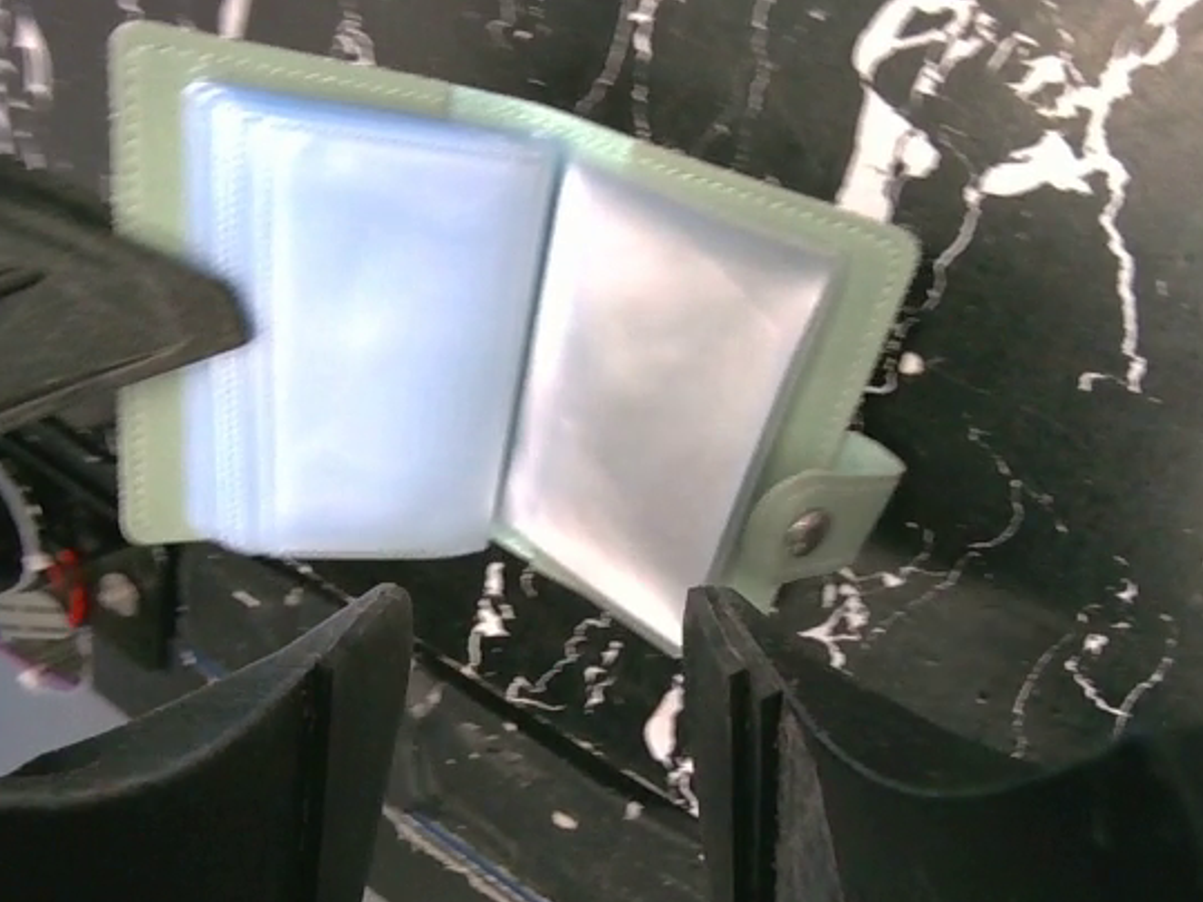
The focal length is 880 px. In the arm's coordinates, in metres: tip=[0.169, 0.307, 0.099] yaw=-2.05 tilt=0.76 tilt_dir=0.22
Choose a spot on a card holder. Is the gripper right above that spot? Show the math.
Card holder: at (527, 338)
Going straight down, the gripper lands at: (654, 528)
Gap right in the picture ≈ -0.033 m
Gap up in the picture ≈ 0.036 m
Picture right, in the arm's axes = (cos(yaw), sin(yaw)) = (cos(-2.05), sin(-2.05)) = (-0.461, -0.887)
Picture up, in the arm's axes = (-sin(yaw), cos(yaw)) = (0.887, -0.461)
Move = gap right · picture right + gap up · picture up = -0.033 · (-0.461, -0.887) + 0.036 · (0.887, -0.461) = (0.047, 0.013) m
New position = tip + move = (0.169, 0.307) + (0.047, 0.013) = (0.216, 0.320) m
Distance to move = √(0.047² + 0.013²) = 0.049 m
Lined up (within 0.02 m)? 0.049 ≥ 0.02, so no
